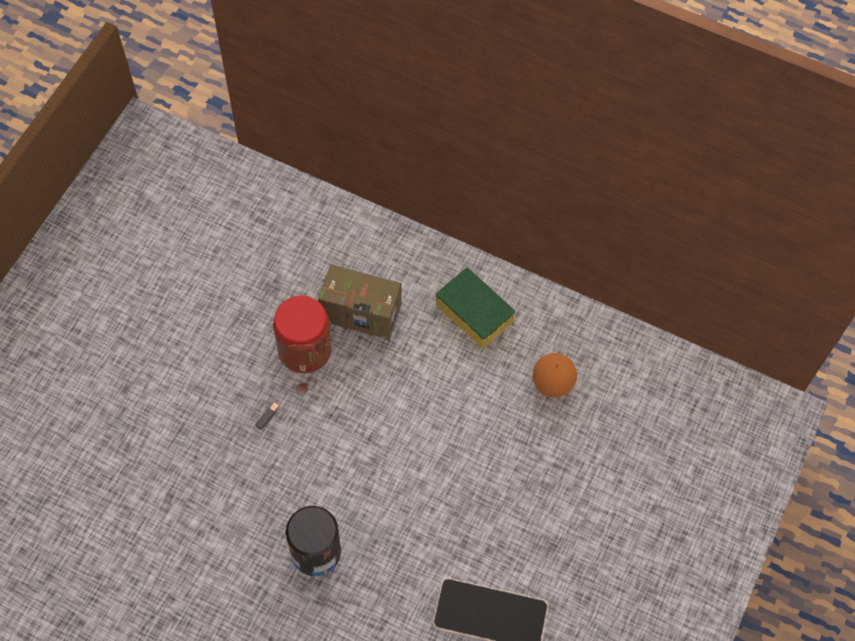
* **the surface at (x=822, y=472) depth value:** 2.90 metres
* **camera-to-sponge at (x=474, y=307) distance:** 2.19 metres
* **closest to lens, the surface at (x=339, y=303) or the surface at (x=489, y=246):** The surface at (x=339, y=303)
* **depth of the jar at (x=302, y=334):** 2.08 metres
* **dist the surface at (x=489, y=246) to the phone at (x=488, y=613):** 1.04 metres
